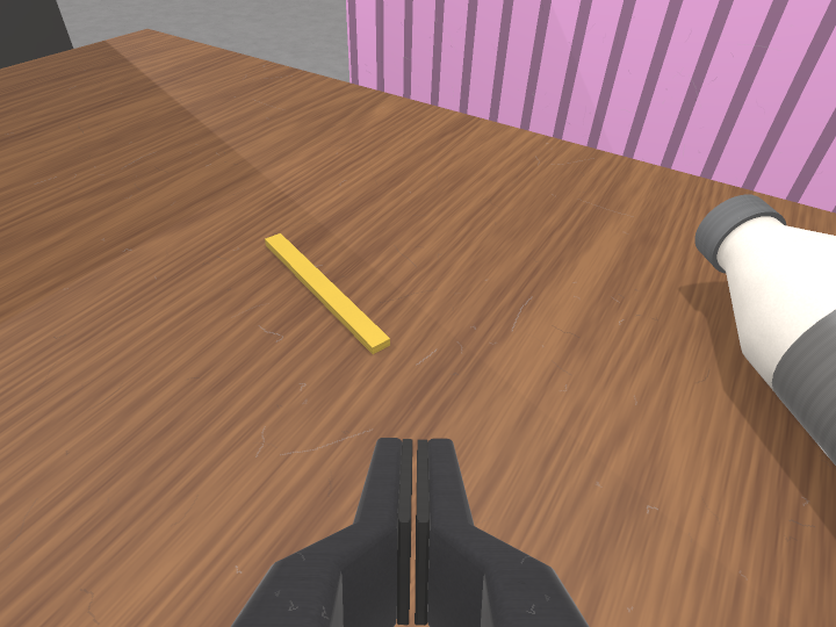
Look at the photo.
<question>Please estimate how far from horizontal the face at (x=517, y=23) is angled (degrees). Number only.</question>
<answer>90</answer>
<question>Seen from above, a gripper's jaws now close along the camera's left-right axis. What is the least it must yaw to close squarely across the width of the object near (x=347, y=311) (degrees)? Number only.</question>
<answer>40</answer>
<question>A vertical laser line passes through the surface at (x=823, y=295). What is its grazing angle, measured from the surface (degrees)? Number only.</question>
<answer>45</answer>
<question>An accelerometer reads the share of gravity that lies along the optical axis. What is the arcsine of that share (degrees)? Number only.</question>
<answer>42</answer>
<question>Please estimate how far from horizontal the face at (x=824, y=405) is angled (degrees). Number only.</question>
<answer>88</answer>
